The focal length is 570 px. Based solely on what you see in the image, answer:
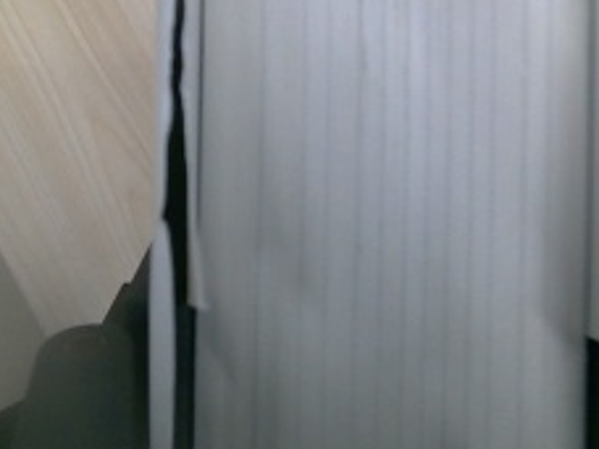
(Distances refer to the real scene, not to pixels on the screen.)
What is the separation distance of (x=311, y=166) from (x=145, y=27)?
0.233m

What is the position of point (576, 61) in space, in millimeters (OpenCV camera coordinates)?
(31, -18, 64)

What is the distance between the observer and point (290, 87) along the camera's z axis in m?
0.064

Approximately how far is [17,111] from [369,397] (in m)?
0.258

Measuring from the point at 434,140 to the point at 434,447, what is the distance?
3.5cm

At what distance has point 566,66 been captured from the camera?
0.064m

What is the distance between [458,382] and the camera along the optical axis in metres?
0.066

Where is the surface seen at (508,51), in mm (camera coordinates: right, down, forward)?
(23, -19, 64)

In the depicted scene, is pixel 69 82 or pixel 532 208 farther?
pixel 69 82

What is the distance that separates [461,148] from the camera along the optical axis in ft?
0.212

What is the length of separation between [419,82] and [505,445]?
42 mm

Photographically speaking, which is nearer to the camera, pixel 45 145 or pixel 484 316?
pixel 484 316

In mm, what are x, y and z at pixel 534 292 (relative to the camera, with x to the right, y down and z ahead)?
(26, 8, 66)

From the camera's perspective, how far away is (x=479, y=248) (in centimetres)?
6.5

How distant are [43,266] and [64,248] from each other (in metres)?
0.013

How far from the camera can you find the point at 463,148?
0.065 m

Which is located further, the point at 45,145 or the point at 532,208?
the point at 45,145

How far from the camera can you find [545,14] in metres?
0.064

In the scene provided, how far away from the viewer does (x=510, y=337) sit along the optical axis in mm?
66

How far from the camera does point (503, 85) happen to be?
0.064m
